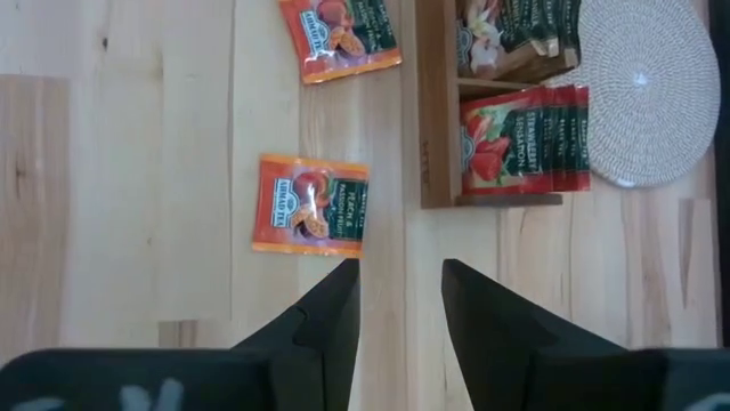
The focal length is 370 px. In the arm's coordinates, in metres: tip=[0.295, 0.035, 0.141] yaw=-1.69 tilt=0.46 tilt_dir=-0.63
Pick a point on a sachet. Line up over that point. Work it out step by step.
Sachet: at (310, 204)
Going straight down, the gripper lands at: (329, 243)
Gap right in the image ≈ -0.013 m
Gap up in the image ≈ 0.027 m
Image right, in the arm's axes = (cos(yaw), sin(yaw)) = (cos(-1.69), sin(-1.69)) = (-0.119, -0.993)
Image up, in the arm's axes = (-sin(yaw), cos(yaw)) = (0.993, -0.119)
Move = gap right × image right + gap up × image up = -0.013 × (-0.119, -0.993) + 0.027 × (0.993, -0.119) = (0.028, 0.010) m
Goal = tip + move = (0.295, 0.035) + (0.028, 0.010) = (0.323, 0.045) m
Length of the move = √(0.028² + 0.010²) = 0.030 m
Already lined up (within 0.02 m)? 0.030 ≥ 0.02, so no
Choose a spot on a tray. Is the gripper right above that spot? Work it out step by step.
Tray: at (431, 136)
Going straight down, the gripper lands at: (329, 243)
Gap right in the image ≈ 0.070 m
Gap up in the image ≈ 0.075 m
Image right, in the arm's axes = (cos(yaw), sin(yaw)) = (cos(-1.69), sin(-1.69)) = (-0.119, -0.993)
Image up, in the arm's axes = (-sin(yaw), cos(yaw)) = (0.993, -0.119)
Move = gap right × image right + gap up × image up = 0.070 × (-0.119, -0.993) + 0.075 × (0.993, -0.119) = (0.066, -0.078) m
Goal = tip + move = (0.295, 0.035) + (0.066, -0.078) = (0.361, -0.043) m
Length of the move = √(0.066² + (-0.078)²) = 0.102 m
Lined up (within 0.02 m)? 0.102 ≥ 0.02, so no
